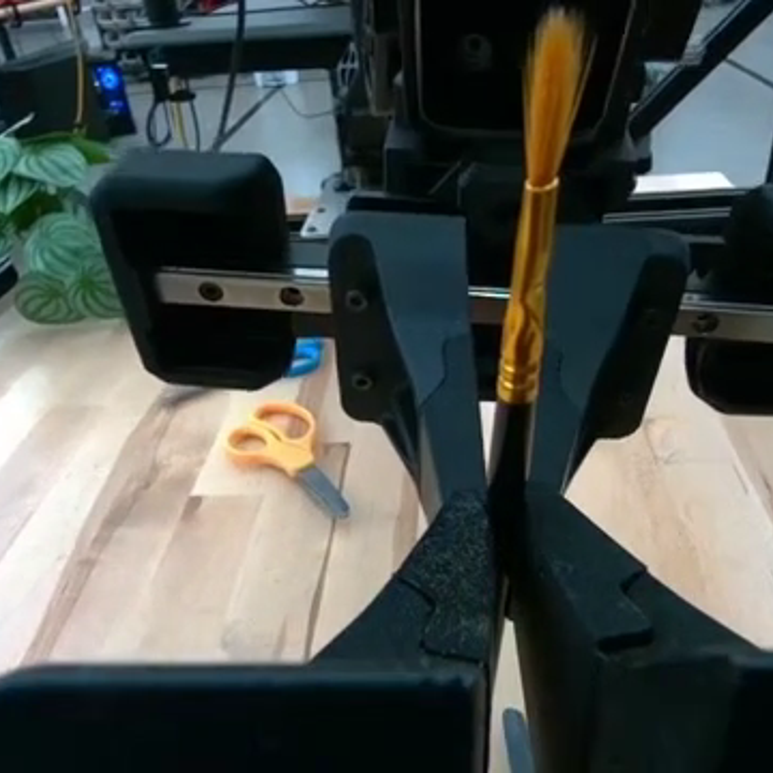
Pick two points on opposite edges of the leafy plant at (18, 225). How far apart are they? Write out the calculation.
True span ≈ 14.5 cm
Endpoints: (13, 138), (24, 316)
Span in the image = √((24 − 13)² + (316 − 138)²) = 178 px
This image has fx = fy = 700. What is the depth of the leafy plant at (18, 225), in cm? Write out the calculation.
Distance = focal length × true span ÷ span in the image = 700 × 14.5 ÷ 178 = 57.0 cm
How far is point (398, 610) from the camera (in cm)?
6.6
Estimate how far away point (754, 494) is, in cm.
35.9
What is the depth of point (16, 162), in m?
0.555
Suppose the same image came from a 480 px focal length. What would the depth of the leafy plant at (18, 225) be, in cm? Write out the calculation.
Distance = focal length × true span ÷ span in the image = 480 × 14.5 ÷ 178 = 39.1 cm
